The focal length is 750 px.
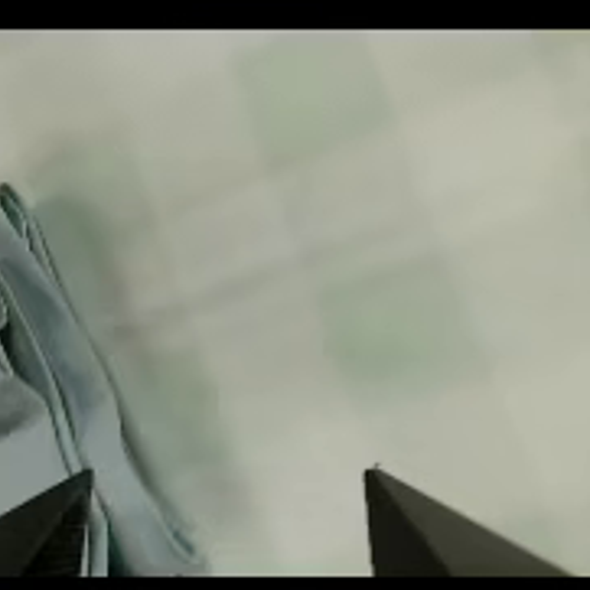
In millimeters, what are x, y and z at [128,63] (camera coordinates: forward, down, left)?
(236, -73, 52)

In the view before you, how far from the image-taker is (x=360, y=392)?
21.3 centimetres

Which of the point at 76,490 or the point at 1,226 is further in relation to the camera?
the point at 1,226

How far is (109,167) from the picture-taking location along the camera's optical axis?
23.8 cm

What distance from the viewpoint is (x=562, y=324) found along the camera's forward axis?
0.198 m

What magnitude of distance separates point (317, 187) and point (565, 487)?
10.4 cm

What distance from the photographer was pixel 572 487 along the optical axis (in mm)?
196

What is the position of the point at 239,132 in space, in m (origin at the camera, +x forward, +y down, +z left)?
(0.226, -0.049, 0.017)

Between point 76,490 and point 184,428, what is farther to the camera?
point 184,428

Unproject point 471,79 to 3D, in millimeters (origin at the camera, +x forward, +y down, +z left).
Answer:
(208, -57, -46)

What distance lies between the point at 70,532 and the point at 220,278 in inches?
3.54

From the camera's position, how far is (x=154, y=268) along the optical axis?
0.764ft

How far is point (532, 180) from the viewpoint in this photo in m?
0.202

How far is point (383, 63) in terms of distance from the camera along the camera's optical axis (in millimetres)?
215

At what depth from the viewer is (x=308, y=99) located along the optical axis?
221 mm

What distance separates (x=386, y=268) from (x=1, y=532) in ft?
0.399

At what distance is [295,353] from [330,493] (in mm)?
42

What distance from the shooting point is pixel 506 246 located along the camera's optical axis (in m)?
0.203

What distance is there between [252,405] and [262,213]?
2.26 inches

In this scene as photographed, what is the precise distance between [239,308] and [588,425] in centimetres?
9.9
